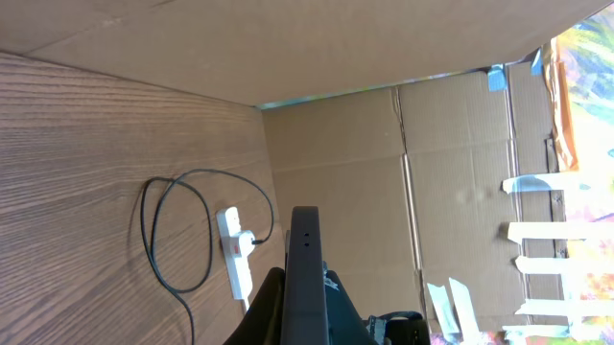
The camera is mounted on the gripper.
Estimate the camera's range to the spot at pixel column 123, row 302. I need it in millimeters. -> 417
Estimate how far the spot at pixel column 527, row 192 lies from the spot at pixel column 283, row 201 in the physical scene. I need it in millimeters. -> 750
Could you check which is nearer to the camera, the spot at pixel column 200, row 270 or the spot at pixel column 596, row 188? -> spot at pixel column 200, row 270
